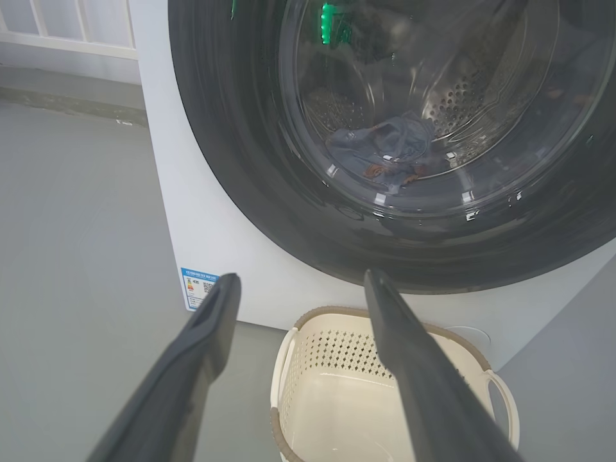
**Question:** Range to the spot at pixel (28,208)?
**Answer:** 28 in

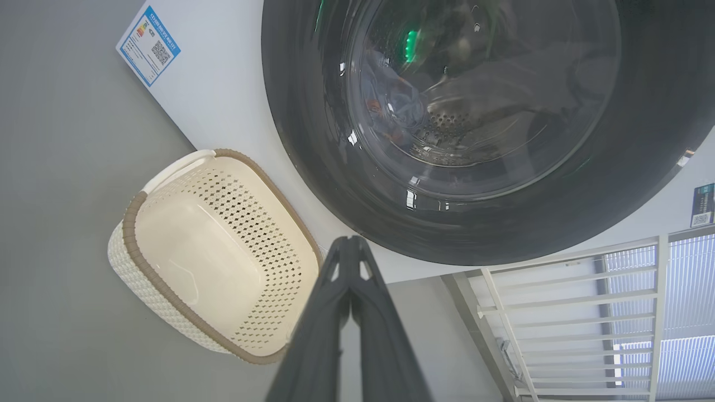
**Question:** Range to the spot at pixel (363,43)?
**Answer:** 13 in

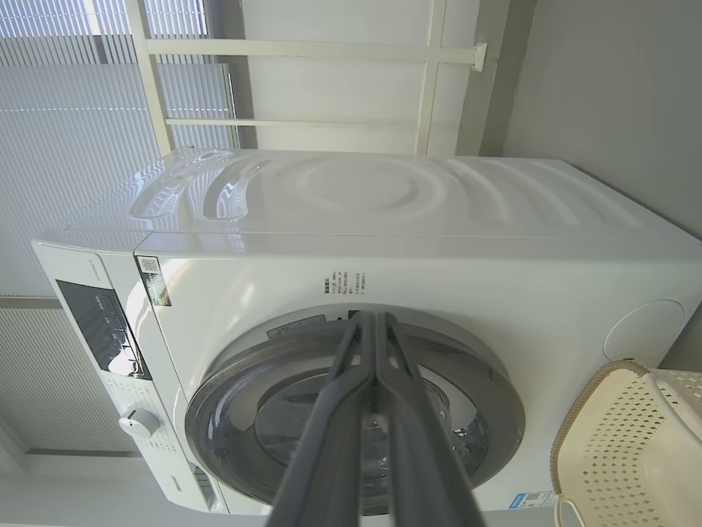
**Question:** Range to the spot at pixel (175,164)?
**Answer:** 24 in

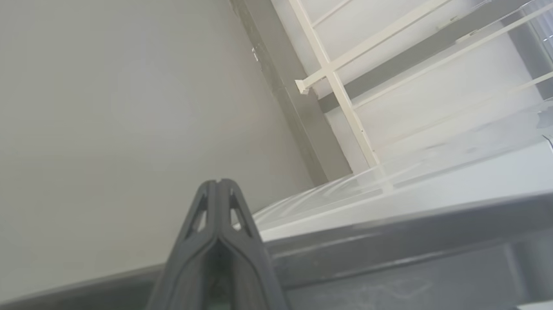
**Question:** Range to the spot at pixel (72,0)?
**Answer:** 27 in

